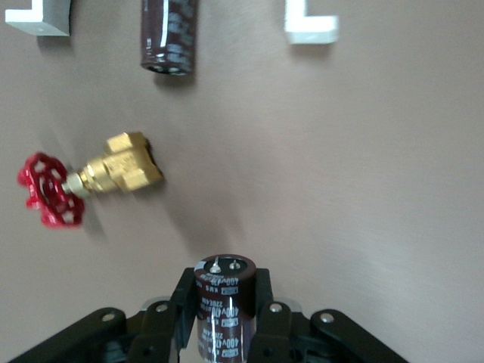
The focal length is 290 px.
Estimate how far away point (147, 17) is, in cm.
16.6
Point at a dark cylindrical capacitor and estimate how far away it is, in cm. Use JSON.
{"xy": [224, 276], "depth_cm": 13.9}
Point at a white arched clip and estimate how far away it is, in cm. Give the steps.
Position in the image: (305, 29)
Opposite edges: (285, 21), (337, 21)
Apparent span = 337 − 285 = 52 px
True span ≈ 2.8 cm
Depth = focal length × true span / apparent span = 290 × 2.8 / 52 = 15.6 cm
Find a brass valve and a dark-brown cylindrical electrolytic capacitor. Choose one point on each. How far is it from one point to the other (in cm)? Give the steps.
Brass valve: pixel (126, 168), depth ≈ 18.2 cm
Dark-brown cylindrical electrolytic capacitor: pixel (169, 20), depth ≈ 16.5 cm
Gap in the image plane ≈ 8.8 cm
Depth gap = 18.2 − 16.5 = 1.7 cm
Total distance = √(gap in the image plane² + depth gap²) = √(8.8² + 1.7²) = 9.0 cm
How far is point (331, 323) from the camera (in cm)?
10.6
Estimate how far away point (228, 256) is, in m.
0.16
